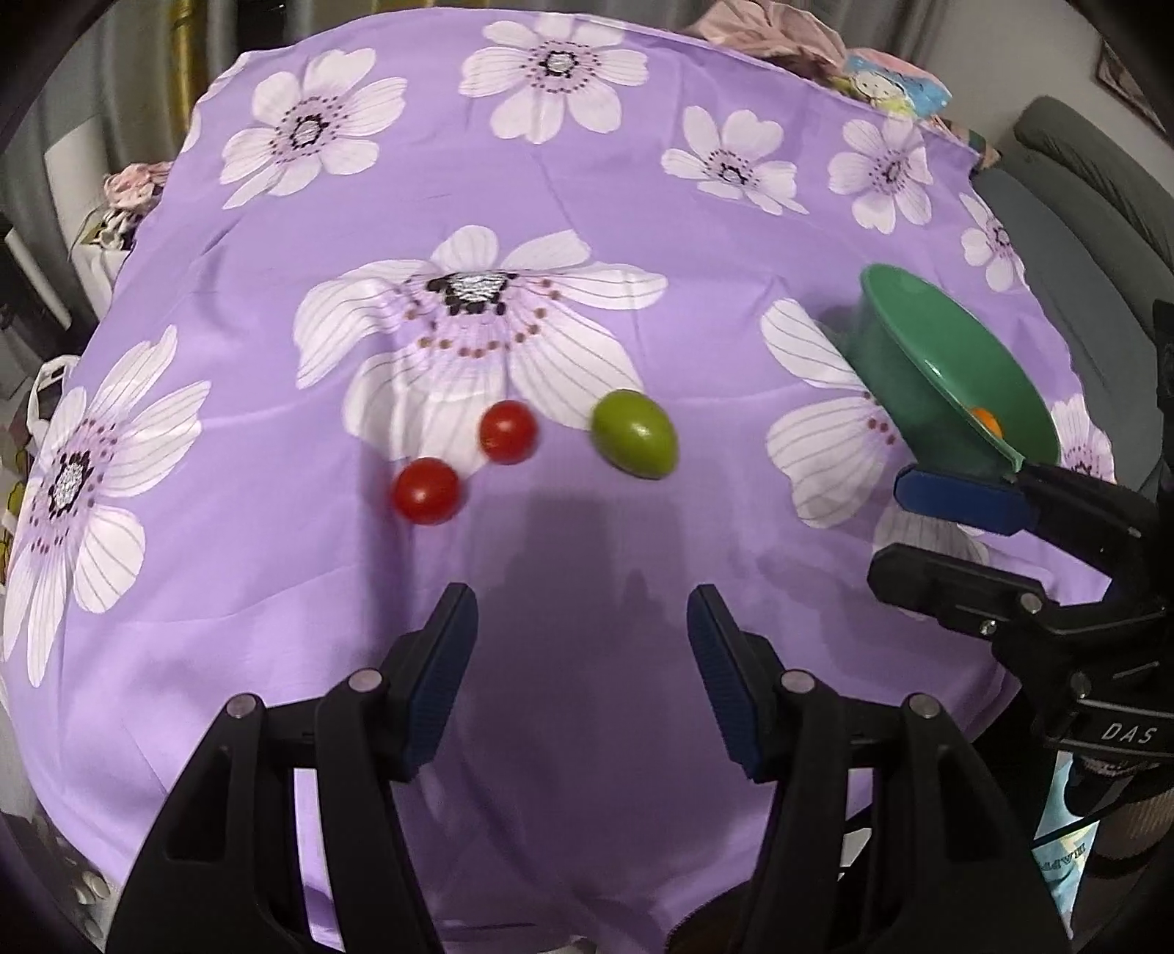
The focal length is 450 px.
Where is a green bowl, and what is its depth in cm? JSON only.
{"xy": [947, 368], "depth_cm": 30.4}
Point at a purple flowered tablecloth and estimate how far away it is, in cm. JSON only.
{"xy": [514, 184], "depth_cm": 38.0}
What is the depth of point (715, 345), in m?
0.267
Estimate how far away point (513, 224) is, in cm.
33.3
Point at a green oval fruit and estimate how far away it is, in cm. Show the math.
Position in the image: (635, 435)
Endpoints: (600, 400), (671, 472)
Span in the image = sqrt((671 - 600)^2 + (472 - 400)^2) = 101 px
Physical span: about 4.6 cm
Distance = focal length * physical span / span in the image = 450 * 4.6 / 101 = 20.5 cm
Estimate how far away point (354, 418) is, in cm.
17.0
